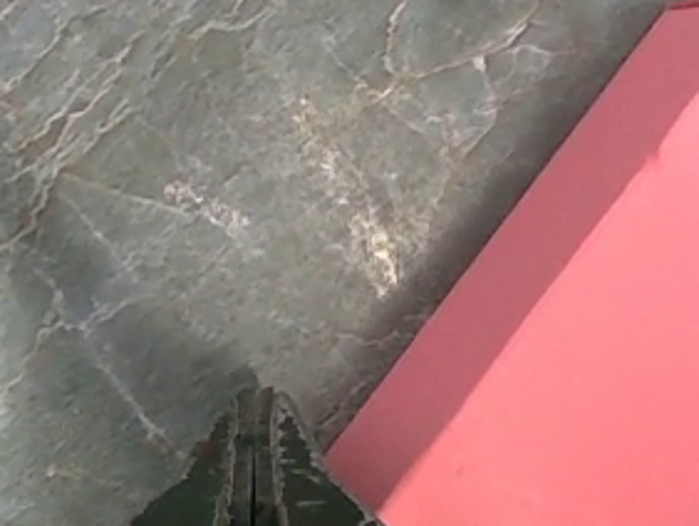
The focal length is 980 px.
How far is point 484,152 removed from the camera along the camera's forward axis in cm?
15.9

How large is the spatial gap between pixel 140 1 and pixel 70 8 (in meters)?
0.010

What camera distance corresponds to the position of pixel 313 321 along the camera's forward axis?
0.510ft

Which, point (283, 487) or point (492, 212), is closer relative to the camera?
point (283, 487)

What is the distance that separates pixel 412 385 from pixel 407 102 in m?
0.044

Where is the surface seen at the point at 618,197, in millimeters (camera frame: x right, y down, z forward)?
(38, -9, 141)

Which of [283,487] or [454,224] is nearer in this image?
[283,487]

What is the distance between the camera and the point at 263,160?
0.150 meters

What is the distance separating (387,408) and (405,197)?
0.033m

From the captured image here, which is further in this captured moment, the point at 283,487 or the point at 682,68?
the point at 682,68

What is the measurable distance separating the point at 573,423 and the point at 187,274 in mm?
62

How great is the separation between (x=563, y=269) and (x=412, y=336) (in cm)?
3.0

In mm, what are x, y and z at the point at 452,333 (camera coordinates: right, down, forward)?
(16, 11, 152)

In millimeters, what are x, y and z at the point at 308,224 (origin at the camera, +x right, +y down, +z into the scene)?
(-7, -6, 153)

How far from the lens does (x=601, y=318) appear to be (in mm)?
142

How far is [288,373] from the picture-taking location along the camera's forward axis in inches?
6.12

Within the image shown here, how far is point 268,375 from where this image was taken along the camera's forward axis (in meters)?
0.155

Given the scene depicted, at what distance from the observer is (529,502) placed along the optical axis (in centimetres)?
14.2

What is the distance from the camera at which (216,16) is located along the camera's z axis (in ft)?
0.477

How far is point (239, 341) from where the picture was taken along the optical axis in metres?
0.153
